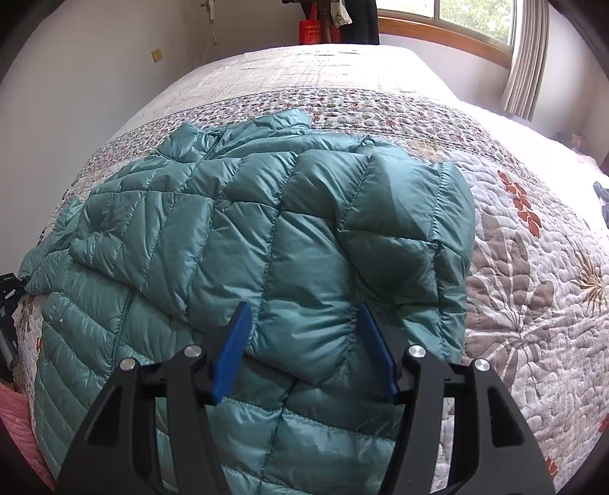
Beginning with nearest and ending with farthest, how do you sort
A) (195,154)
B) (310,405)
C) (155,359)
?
(310,405) → (155,359) → (195,154)

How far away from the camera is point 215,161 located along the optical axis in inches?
7.27

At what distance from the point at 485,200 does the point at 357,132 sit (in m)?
0.17

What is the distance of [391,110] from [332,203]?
0.807ft

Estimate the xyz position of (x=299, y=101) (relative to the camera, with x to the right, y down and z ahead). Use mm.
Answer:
(-9, -235, 317)

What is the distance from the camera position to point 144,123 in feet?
1.47

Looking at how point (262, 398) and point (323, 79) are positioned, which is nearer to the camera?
point (262, 398)

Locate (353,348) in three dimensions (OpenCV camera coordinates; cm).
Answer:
(2.4, 4.9, 10.9)

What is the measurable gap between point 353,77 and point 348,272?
466mm

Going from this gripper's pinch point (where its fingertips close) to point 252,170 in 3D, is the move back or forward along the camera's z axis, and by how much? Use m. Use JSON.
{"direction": "forward", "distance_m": 0.035}

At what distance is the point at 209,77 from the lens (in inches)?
22.43

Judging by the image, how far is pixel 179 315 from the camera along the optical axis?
134mm

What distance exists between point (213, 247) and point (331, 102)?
291 mm

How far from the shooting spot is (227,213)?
153mm

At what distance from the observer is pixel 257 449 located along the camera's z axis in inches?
3.58

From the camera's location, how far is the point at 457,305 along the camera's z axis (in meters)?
0.10

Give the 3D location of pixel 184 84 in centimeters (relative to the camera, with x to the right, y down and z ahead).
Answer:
(-43.7, -59.7, 60.2)

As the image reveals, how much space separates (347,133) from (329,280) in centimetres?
20.7

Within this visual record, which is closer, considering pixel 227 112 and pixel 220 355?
pixel 220 355

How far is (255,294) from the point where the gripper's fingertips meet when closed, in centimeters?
3.2

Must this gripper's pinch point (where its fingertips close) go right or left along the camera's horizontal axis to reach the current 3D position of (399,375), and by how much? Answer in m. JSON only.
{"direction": "right", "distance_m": 0.030}

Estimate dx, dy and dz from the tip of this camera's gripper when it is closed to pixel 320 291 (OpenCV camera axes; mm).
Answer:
(7, -15, -7)

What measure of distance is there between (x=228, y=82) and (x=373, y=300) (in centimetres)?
64.1

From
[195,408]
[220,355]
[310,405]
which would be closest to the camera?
[195,408]

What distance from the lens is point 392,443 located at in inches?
3.32

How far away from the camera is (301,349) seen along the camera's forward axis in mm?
109
